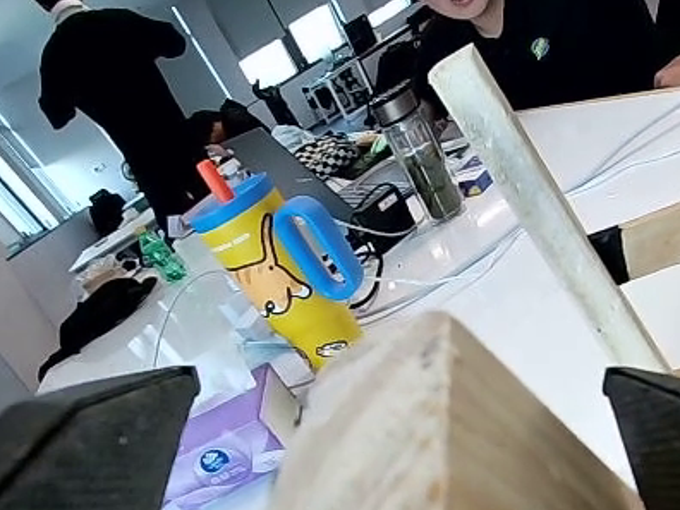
Q1. What's the length of the vector from the surface at (105, 461) to the surface at (675, 244)?
A1. approx. 19.1 centimetres

Q2. What's the length of the vector from the surface at (471, 59) to the surface at (464, 404)?
A2. approx. 14.5 centimetres

Q3. What's the length of the vector from the surface at (246, 321) to the surface at (541, 50)?
A3. approx. 72.7 centimetres

Q4. Report the depth value at the surface at (471, 59).
A4. approx. 18.1 centimetres

Q5. How much distance separates the camera from the surface at (464, 404)?
A5. approx. 6.5 centimetres

Q6. How far from the camera would you say the surface at (246, 321) is?
A6. approx. 61.6 centimetres

Q7. Which is further into the scene, the surface at (675, 244) or the surface at (459, 419)?
A7. the surface at (675, 244)

Q8. Between the surface at (105, 461) and the surface at (541, 50), which is at greater depth?
A8. the surface at (541, 50)

